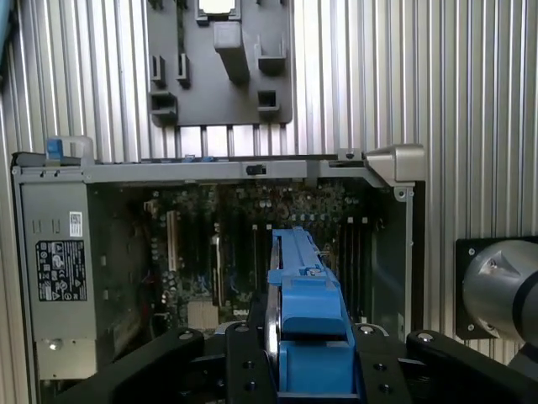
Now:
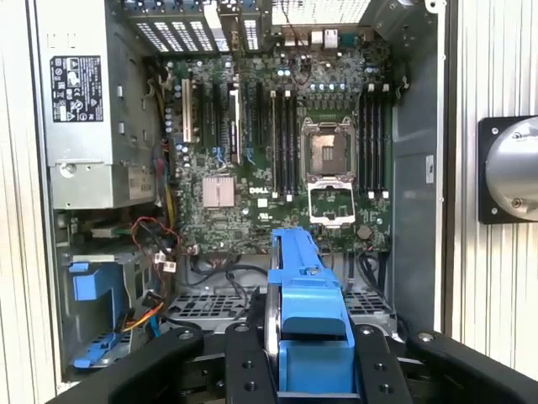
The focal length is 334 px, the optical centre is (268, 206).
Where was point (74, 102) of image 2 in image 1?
[59, 282]
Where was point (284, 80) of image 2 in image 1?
[266, 209]
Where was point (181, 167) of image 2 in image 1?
[168, 291]
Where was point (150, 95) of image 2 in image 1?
[135, 236]
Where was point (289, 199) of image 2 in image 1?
hidden
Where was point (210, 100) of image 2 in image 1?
[195, 227]
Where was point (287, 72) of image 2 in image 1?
[269, 204]
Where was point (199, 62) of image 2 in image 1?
[184, 192]
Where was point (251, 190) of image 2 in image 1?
[235, 312]
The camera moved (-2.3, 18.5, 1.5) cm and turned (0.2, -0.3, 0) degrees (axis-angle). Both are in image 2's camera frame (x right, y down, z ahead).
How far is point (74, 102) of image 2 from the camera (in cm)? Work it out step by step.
In image 1: (59, 282)
Lens distortion: small
Corrected for the turn = (59, 282) rotated by (-0.2, 0.3, 0) degrees = (61, 283)
Shift in y = 283 − 102 = 181 px
Pixels from centre = 283 − 206 = 77 px
Depth = (focal length × move down − pixels from centre × move ahead) ÷ shift = (334 × 18.5 − 77 × 1.5) ÷ 181 = (6179 − 115.5) ÷ 181 = 6063.5 ÷ 181 = 33.5 cm
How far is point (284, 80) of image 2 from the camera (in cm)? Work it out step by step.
In image 1: (266, 209)
Lens distortion: small
Corrected for the turn = (266, 209) rotated by (-0.2, 0.3, 0) degrees = (268, 210)
Shift in y = 210 − 80 = 130 px
Pixels from centre = 210 − 206 = 4 px
Depth = (focal length × move down − pixels from centre × move ahead) ÷ shift = (334 × 18.5 − 4 × 1.5) ÷ 130 = (6179 − 6) ÷ 130 = 6173 ÷ 130 = 47.5 cm
